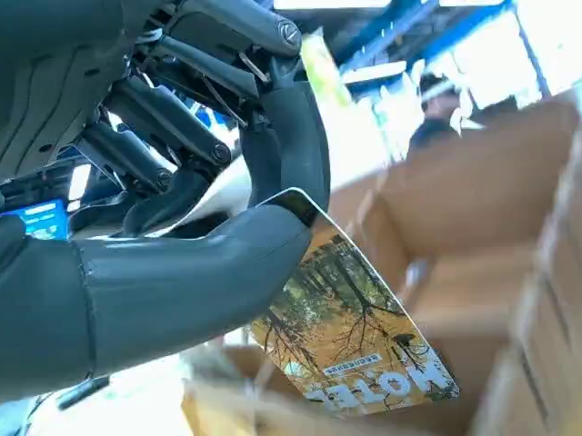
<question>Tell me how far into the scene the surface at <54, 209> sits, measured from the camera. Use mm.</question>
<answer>Approx. 4740 millimetres</answer>
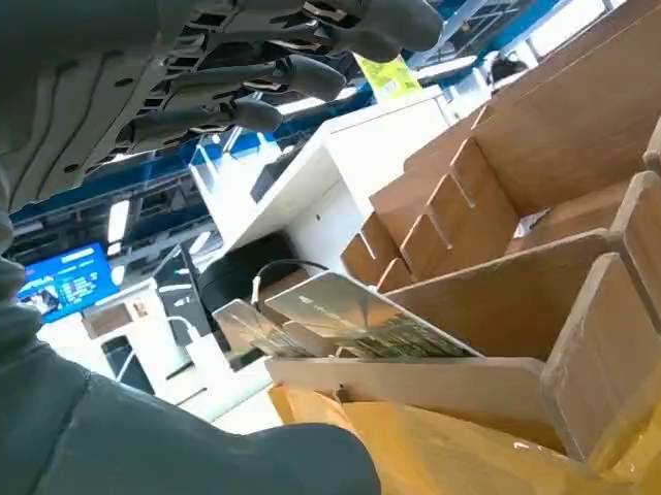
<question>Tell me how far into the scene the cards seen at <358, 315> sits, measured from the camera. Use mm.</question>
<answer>Approx. 113 millimetres</answer>
